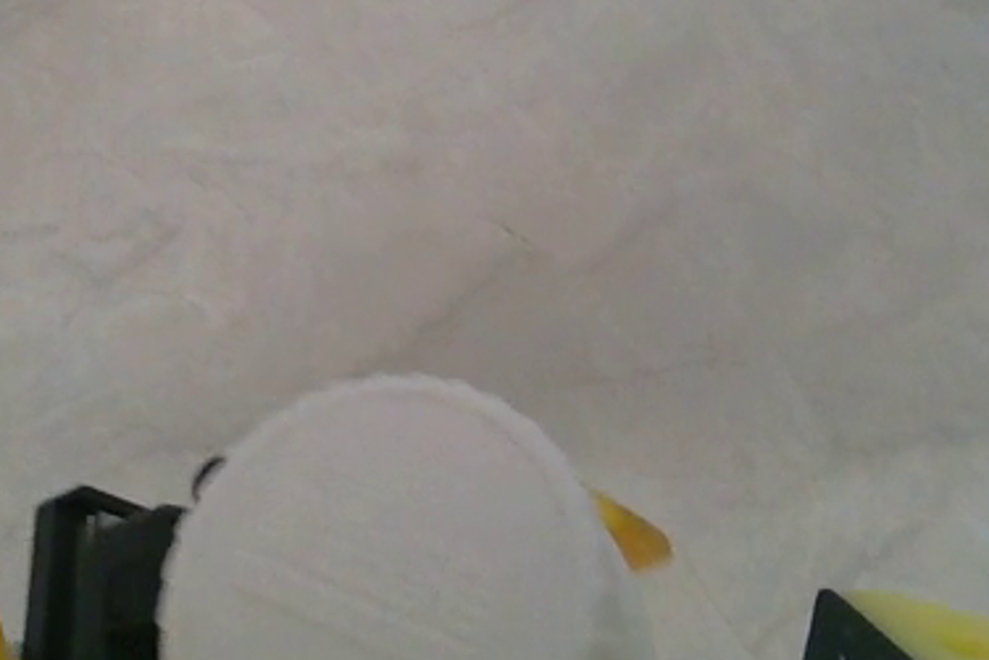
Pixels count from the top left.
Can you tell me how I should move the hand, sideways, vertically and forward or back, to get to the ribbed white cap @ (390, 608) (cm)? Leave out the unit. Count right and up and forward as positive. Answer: [-0.1, 0.7, -0.3]
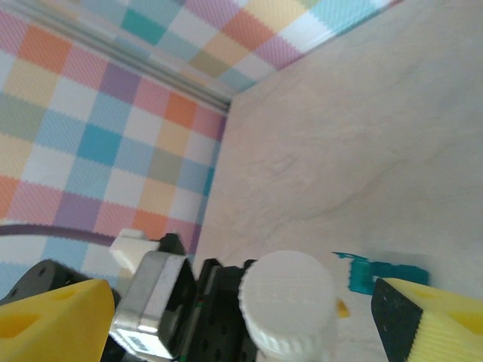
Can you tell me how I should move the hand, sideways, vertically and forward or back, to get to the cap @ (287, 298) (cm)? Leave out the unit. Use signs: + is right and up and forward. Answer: [1.9, -2.6, 2.2]
